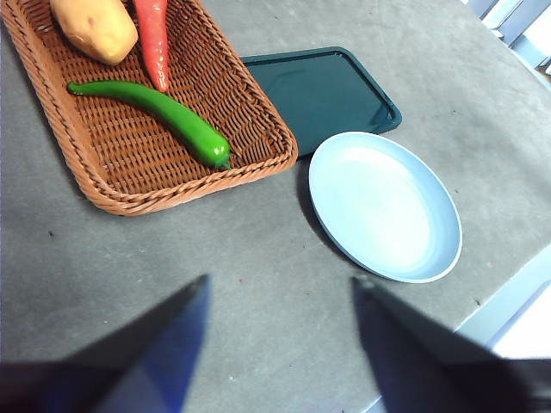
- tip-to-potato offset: Left 17.3 centimeters, up 10.0 centimeters, forward 28.5 centimeters.
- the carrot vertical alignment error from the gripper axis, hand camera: Up 9.2 centimeters.
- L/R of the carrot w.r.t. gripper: Left.
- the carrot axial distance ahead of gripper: 32.6 centimeters.
